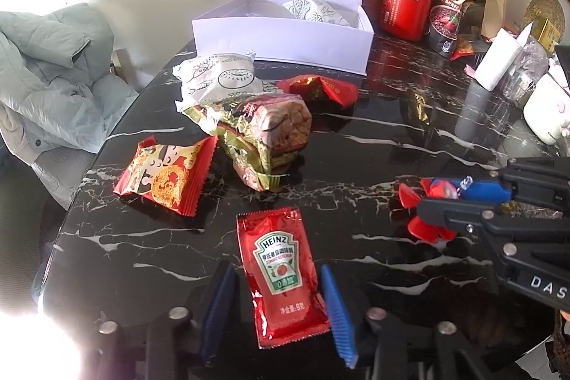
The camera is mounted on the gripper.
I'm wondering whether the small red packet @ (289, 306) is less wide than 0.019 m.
no
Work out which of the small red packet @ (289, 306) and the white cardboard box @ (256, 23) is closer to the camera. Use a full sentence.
Of the small red packet @ (289, 306) and the white cardboard box @ (256, 23), the one in front from the camera's view is the small red packet.
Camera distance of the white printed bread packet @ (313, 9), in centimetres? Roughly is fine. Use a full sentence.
From the viewpoint of this photo, the white printed bread packet @ (313, 9) is 30 cm away.
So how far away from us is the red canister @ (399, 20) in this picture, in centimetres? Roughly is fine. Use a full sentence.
The red canister @ (399, 20) lies at roughly 35 cm from the camera.
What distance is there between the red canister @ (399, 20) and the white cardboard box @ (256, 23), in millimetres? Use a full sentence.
In the real scene, the red canister @ (399, 20) and the white cardboard box @ (256, 23) are separated by 340 mm, point to point.
